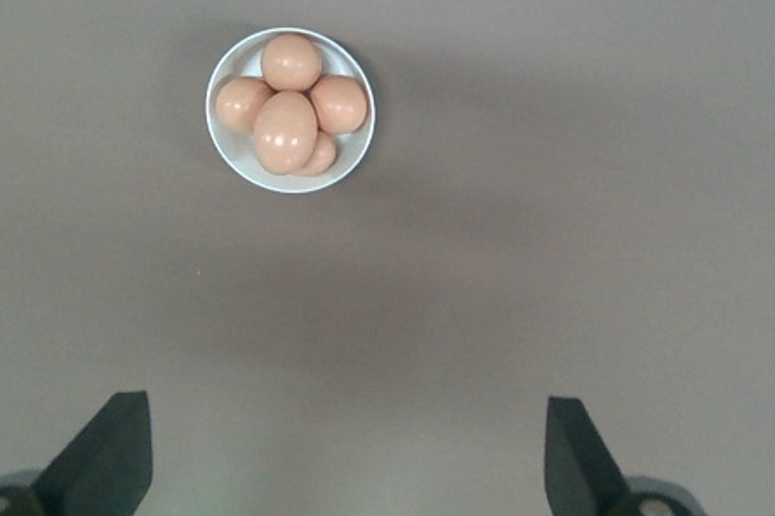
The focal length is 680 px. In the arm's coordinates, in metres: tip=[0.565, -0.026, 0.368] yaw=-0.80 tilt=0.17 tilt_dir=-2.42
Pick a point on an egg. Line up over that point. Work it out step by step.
Egg: at (284, 138)
Where the gripper would land: (383, 109)
Gap right in the image ~ -0.064 m
Gap up in the image ~ -0.003 m
Image right, in the arm's axes = (cos(yaw), sin(yaw)) = (cos(-0.80), sin(-0.80)) = (0.697, -0.717)
Image up, in the arm's axes = (-sin(yaw), cos(yaw)) = (0.717, 0.697)
Move = gap right * image right + gap up * image up = -0.064 * (0.697, -0.717) + (-0.003) * (0.717, 0.697) = (-0.047, 0.044) m
New position = tip + move = (0.565, -0.026) + (-0.047, 0.044) = (0.518, 0.018) m
Length of the move = sqrt((-0.047)**2 + 0.044**2) = 0.064 m
Already lined up (within 0.02 m)? 0.064 >= 0.02, so no
